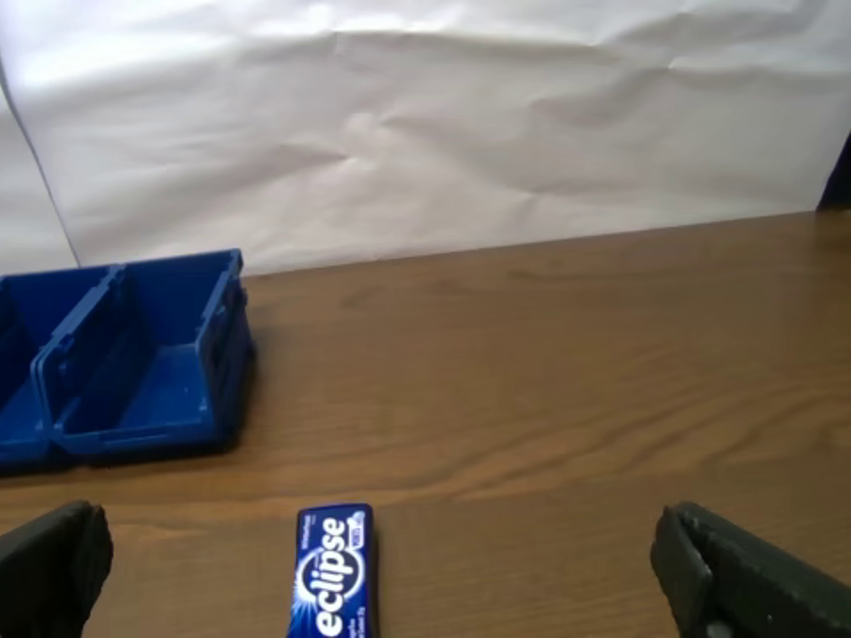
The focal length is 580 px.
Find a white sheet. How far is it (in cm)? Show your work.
Location: (429, 124)
Endpoints: (34, 137), (846, 137)
Size in pixels = 846 - 34 = 812 px
Actual size ~ 80.0 cm
Depth = focal length * actual size / size in pixels = 580 * 80.0 / 812 = 57.1 cm
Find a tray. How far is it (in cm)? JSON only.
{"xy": [59, 362], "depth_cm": 35.4}
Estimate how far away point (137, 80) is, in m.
0.513
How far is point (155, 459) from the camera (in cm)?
37.8
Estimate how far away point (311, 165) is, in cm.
56.6
